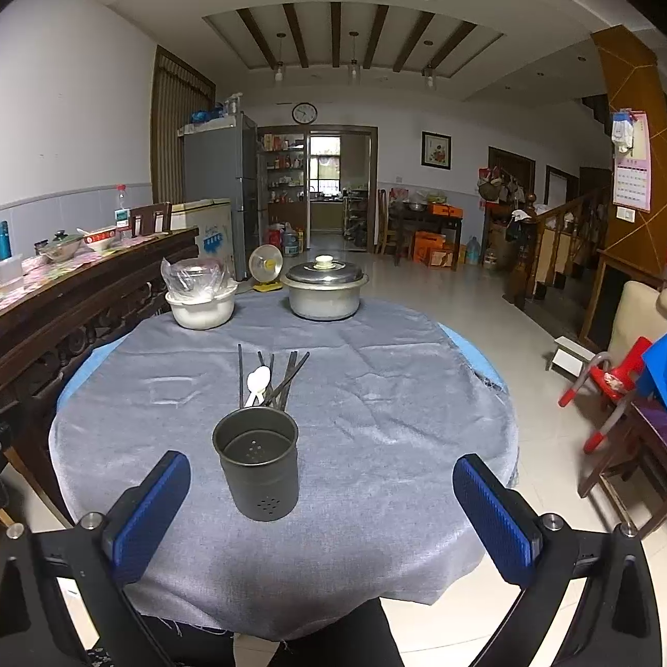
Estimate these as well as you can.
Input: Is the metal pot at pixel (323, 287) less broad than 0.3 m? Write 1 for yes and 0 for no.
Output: 1
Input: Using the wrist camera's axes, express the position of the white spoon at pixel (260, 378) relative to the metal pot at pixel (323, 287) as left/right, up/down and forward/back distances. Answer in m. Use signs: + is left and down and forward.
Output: (0.108, 0.196, -0.180)
